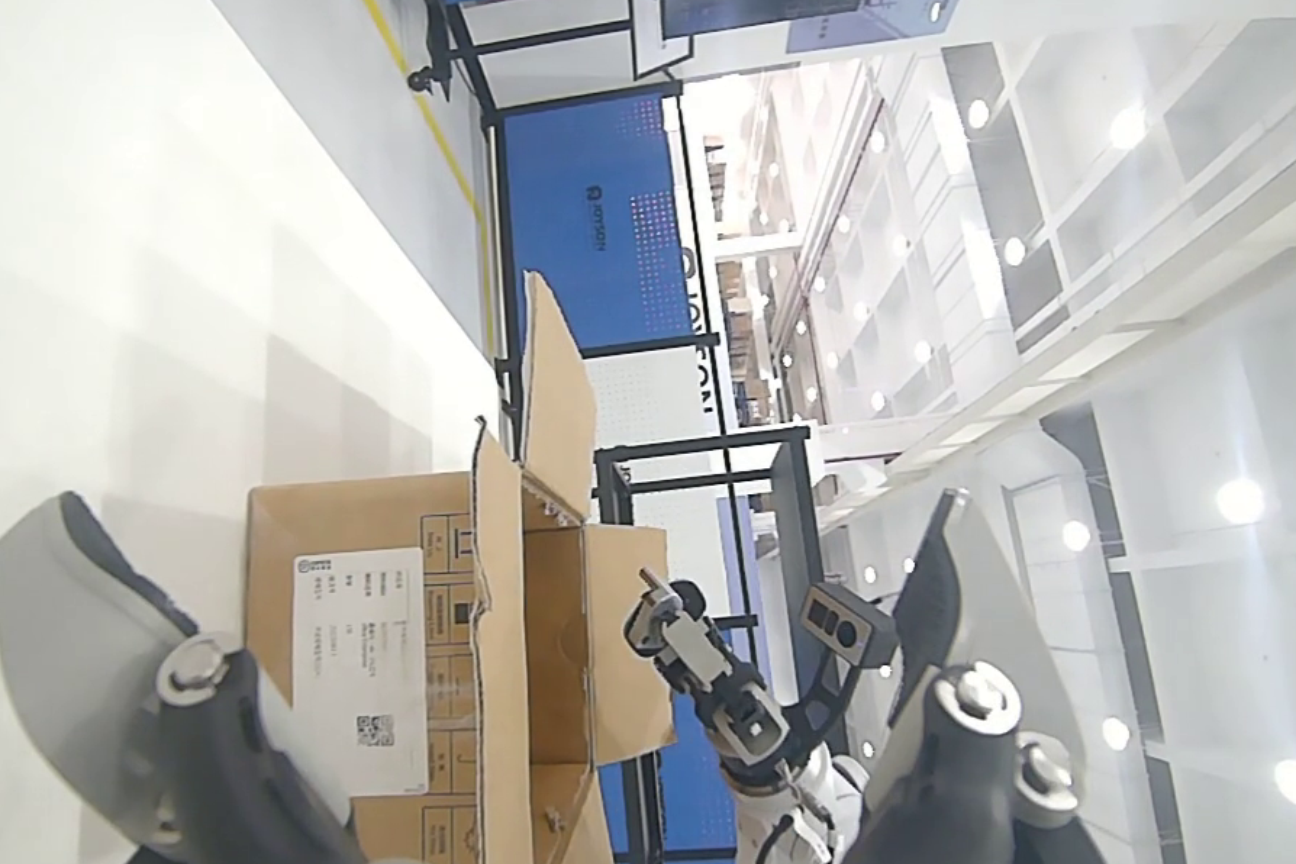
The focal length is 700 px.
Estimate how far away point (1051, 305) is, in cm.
455.3
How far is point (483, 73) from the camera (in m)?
3.504
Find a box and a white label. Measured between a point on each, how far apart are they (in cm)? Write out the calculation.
Box: at (434, 629), depth ~ 36.1 cm
White label: at (357, 661), depth ~ 36.2 cm
Offset in the image plane ~ 4.4 cm
Depth offset = 36.2 - 36.1 = 0.1 cm
Total distance = sqrt(offset in the image plane**2 + depth offset**2) = sqrt(4.4**2 + 0.1**2) = 4.4 cm
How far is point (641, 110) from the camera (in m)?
3.733
